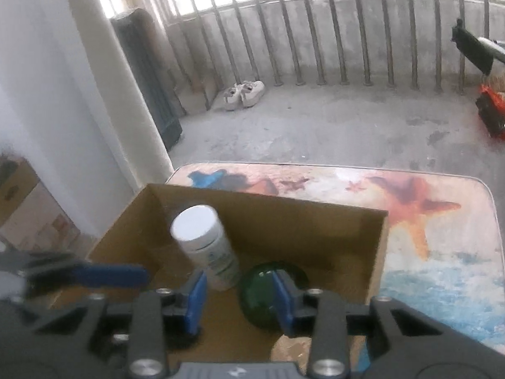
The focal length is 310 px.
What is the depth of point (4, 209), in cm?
105.2
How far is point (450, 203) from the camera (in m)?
0.379
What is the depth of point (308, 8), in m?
1.561
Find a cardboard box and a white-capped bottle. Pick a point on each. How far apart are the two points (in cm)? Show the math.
Cardboard box: at (337, 243), depth: about 32.4 cm
White-capped bottle: at (197, 229), depth: about 33.2 cm
Difference across the image: about 15.4 cm
Depth difference = 33.2 - 32.4 = 0.8 cm
Total distance = sqrt(difference across the image^2 + depth difference^2) = sqrt(15.4^2 + 0.8^2) = 15.4 cm
